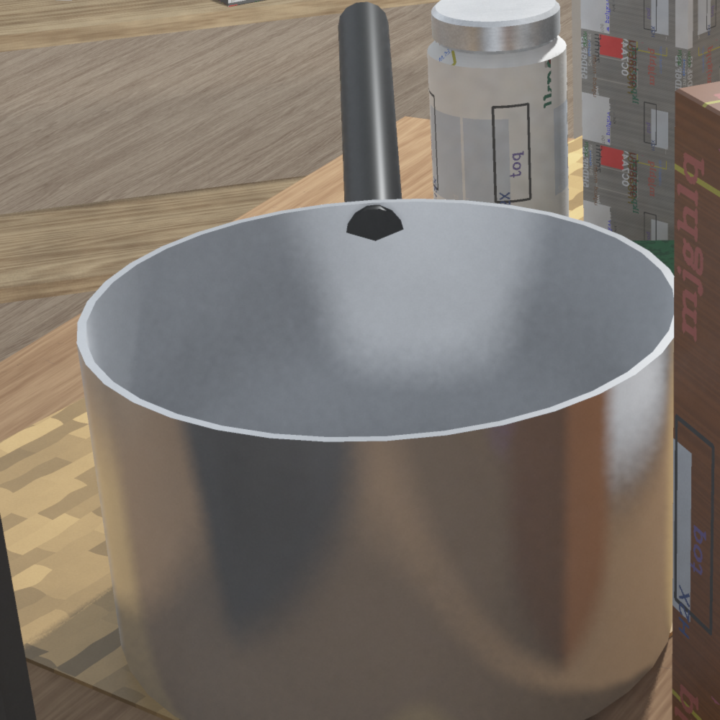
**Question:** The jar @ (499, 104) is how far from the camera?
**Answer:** Around 38.9 inches

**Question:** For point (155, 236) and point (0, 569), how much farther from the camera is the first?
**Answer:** Around 58.8 inches

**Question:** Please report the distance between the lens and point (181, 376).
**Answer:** Around 31.9 inches

